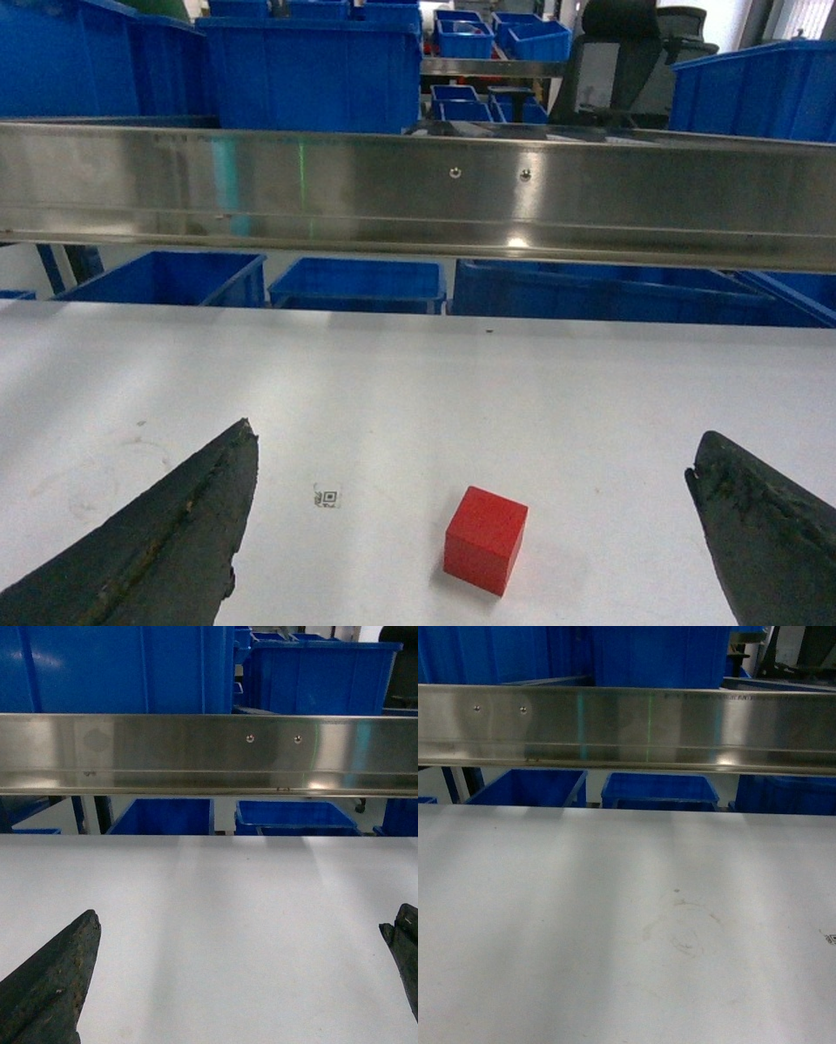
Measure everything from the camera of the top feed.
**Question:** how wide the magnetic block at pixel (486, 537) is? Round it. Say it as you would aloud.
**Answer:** four centimetres

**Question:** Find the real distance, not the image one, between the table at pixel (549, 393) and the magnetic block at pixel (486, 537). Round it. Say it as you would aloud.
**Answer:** nineteen centimetres

